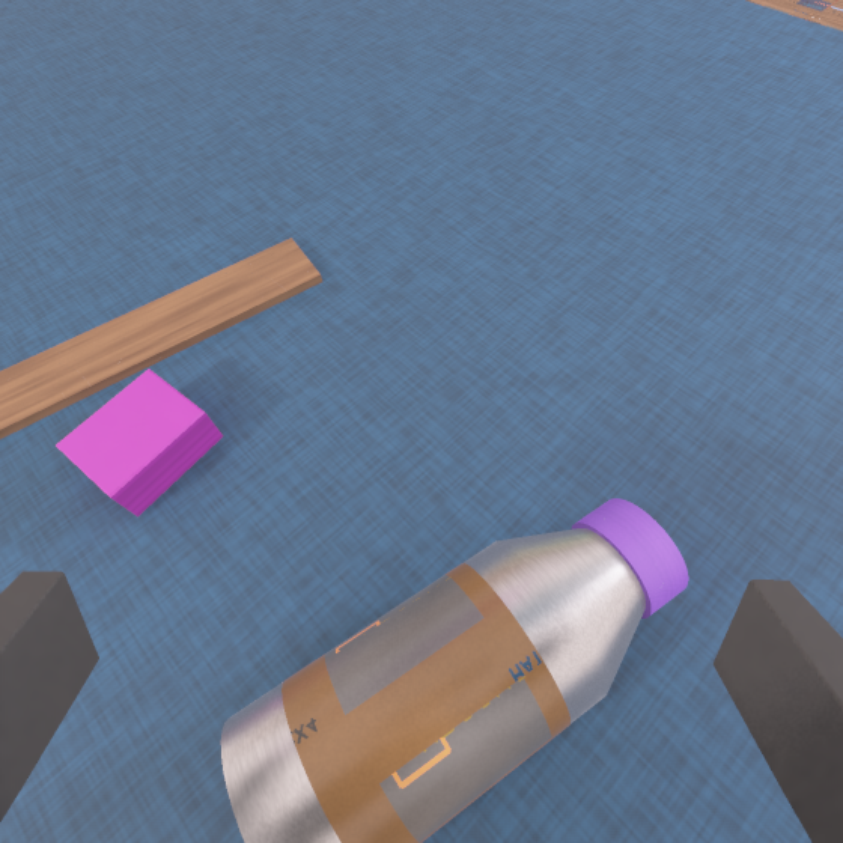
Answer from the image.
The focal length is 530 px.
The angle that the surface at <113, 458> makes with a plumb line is 90°.
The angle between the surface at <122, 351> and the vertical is 90°.
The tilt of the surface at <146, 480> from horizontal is 90°.
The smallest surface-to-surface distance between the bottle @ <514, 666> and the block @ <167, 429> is 8.1 cm.
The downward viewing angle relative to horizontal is 60°.
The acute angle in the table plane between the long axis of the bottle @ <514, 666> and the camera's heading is 62°.
